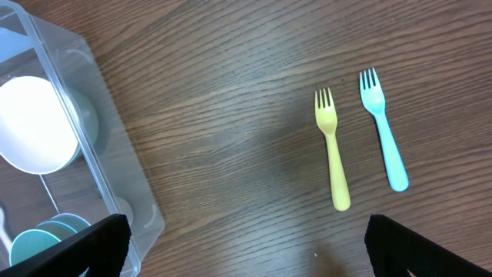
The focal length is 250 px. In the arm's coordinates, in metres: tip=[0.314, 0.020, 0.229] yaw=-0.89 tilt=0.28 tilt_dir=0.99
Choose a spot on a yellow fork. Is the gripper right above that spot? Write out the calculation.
Yellow fork: pixel (325, 111)
Where the gripper would land: (260, 135)
Gap right in the picture ≈ 0.080 m
Gap up in the picture ≈ 0.033 m
Picture right, in the arm's axes = (cos(yaw), sin(yaw)) = (cos(-0.89), sin(-0.89)) = (0.629, -0.777)
Picture up, in the arm's axes = (-sin(yaw), cos(yaw)) = (0.777, 0.629)
Move = gap right · picture right + gap up · picture up = 0.080 · (0.629, -0.777) + 0.033 · (0.777, 0.629) = (0.076, -0.041) m
Target = tip + move = (0.314, 0.020) + (0.076, -0.041) = (0.390, -0.021) m
Distance to move = √(0.076² + (-0.041)²) = 0.086 m
Lined up (within 0.02 m)? 0.086 ≥ 0.02, so no
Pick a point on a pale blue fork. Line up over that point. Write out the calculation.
Pale blue fork: pixel (371, 91)
Where the gripper would land: (260, 135)
Gap right in the picture ≈ 0.132 m
Gap up in the picture ≈ 0.059 m
Picture right, in the arm's axes = (cos(yaw), sin(yaw)) = (cos(-0.89), sin(-0.89)) = (0.629, -0.777)
Picture up, in the arm's axes = (-sin(yaw), cos(yaw)) = (0.777, 0.629)
Move = gap right · picture right + gap up · picture up = 0.132 · (0.629, -0.777) + 0.059 · (0.777, 0.629) = (0.129, -0.065) m
Target = tip + move = (0.314, 0.020) + (0.129, -0.065) = (0.443, -0.045) m
Distance to move = √(0.129² + (-0.065)²) = 0.144 m
Lined up already (within 0.02 m)? 0.144 ≥ 0.02, so no
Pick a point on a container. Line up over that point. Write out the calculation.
Container: pixel (44, 52)
Where the gripper would land: (260, 135)
Gap right in the picture ≈ -0.212 m
Gap up in the picture ≈ 0.092 m
Picture right, in the arm's axes = (cos(yaw), sin(yaw)) = (cos(-0.89), sin(-0.89)) = (0.629, -0.777)
Picture up, in the arm's axes = (-sin(yaw), cos(yaw)) = (0.777, 0.629)
Move = gap right · picture right + gap up · picture up = -0.212 · (0.629, -0.777) + 0.092 · (0.777, 0.629) = (-0.062, 0.223) m
Target = tip + move = (0.314, 0.020) + (-0.062, 0.223) = (0.252, 0.243) m
Distance to move = √((-0.062)² + 0.223²) = 0.231 m
Lined up already (within 0.02 m)? 0.231 ≥ 0.02, so no
